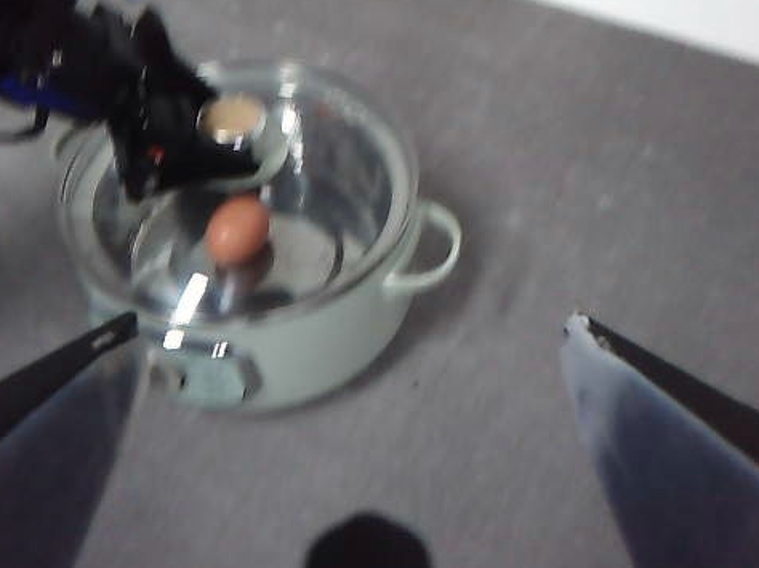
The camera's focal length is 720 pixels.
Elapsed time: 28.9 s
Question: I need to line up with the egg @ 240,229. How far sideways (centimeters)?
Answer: left 8.5 cm

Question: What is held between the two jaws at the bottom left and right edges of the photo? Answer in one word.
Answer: Nothing

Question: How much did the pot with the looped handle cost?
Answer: The photo can't show what the pot cost.

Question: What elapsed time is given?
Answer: The elapsed time given is 28.9 s.

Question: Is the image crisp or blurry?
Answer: Somewhat blurry

